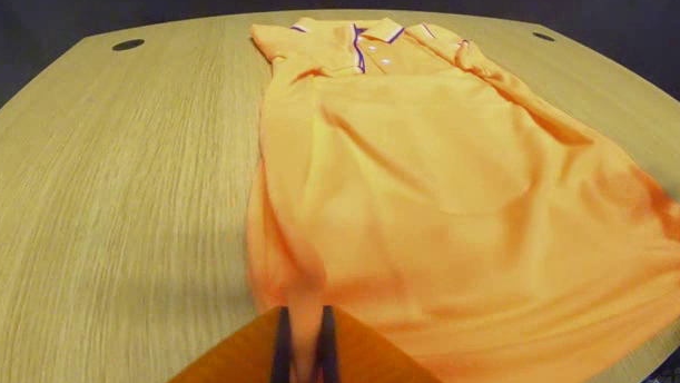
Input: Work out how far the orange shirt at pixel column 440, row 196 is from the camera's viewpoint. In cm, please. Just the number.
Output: 23.0
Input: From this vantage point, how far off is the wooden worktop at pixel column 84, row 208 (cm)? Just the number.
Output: 21.0
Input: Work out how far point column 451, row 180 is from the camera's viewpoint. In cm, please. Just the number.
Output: 24.2
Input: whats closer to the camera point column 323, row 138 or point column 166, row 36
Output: point column 323, row 138
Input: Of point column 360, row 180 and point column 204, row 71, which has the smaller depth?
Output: point column 360, row 180
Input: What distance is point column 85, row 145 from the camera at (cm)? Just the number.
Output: 26.5
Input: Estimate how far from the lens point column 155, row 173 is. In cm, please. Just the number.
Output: 24.4
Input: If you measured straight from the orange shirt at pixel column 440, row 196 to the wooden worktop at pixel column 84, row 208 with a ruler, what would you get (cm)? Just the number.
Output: 25.2
